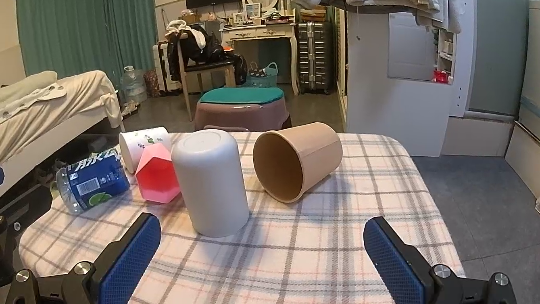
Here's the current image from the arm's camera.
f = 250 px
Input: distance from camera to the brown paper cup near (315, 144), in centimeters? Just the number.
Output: 28.4
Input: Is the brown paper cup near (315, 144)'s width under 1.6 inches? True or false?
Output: False.
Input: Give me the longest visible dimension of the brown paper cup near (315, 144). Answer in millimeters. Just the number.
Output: 116
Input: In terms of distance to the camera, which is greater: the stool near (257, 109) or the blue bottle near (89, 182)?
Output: stool
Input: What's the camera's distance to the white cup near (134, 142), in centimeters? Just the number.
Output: 36.5
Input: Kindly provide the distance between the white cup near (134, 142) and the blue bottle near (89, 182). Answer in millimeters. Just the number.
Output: 104
